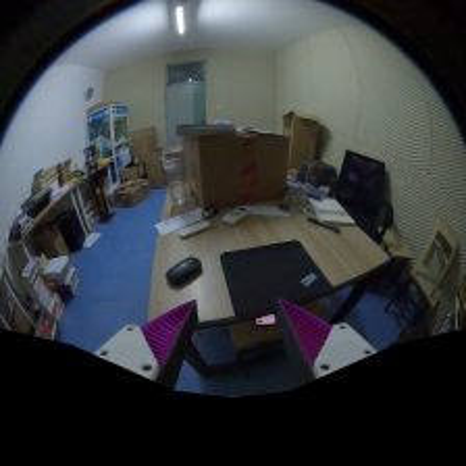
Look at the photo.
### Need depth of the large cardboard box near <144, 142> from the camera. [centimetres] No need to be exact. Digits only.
273

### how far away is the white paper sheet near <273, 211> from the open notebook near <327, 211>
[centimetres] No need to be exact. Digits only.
25

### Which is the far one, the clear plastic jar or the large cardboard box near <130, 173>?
large cardboard box

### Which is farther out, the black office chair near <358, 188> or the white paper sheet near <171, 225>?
black office chair

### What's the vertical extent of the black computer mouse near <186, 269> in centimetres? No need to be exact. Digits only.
3

